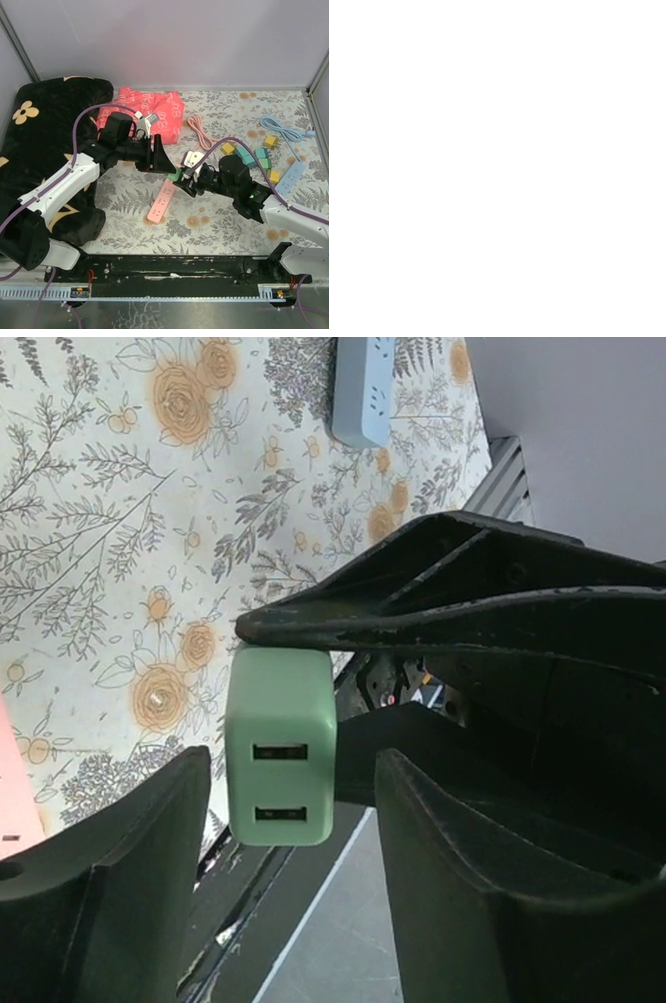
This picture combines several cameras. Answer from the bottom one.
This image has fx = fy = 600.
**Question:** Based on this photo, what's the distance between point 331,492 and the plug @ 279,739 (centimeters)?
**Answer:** Roughly 36.0 centimeters.

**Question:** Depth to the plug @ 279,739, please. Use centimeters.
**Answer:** The depth is 13.5 centimeters.

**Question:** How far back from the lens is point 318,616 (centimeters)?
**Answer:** 16.1 centimeters, roughly.

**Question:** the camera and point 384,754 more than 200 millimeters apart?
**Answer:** no

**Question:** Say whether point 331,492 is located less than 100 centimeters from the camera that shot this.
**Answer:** yes

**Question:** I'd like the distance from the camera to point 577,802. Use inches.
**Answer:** Maybe 7.0 inches.

